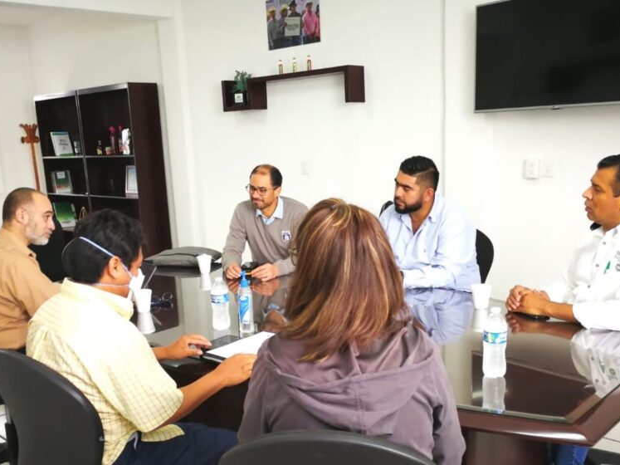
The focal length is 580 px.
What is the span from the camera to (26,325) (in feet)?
7.54

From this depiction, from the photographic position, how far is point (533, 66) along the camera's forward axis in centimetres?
309

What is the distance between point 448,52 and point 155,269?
2.12m

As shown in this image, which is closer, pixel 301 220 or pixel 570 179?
pixel 301 220

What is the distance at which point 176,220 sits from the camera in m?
5.42

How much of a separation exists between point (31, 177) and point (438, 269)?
19.1 feet

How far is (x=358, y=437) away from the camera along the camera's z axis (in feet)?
2.92

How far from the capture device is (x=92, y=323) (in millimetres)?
1371

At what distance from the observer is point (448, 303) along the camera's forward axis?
7.12 ft

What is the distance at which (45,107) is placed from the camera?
247 inches

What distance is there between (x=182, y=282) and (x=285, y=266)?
19.6 inches

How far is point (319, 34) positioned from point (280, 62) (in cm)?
40

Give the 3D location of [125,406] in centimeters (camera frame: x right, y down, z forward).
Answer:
(-45, 42, 140)

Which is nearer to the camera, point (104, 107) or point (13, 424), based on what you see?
point (13, 424)

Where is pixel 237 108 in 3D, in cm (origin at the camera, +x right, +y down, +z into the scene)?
(-57, -98, 459)

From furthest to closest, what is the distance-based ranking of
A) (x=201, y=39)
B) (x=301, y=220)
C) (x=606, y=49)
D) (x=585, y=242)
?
(x=201, y=39) > (x=606, y=49) > (x=585, y=242) > (x=301, y=220)

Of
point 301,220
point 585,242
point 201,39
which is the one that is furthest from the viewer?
point 201,39

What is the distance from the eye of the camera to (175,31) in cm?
497

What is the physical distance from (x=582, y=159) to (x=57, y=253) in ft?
10.3

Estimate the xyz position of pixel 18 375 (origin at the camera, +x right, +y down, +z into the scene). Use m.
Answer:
(-0.67, 0.33, 1.33)

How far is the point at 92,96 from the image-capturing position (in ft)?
18.9

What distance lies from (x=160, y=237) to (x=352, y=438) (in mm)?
4832

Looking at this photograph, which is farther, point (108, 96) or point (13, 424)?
point (108, 96)
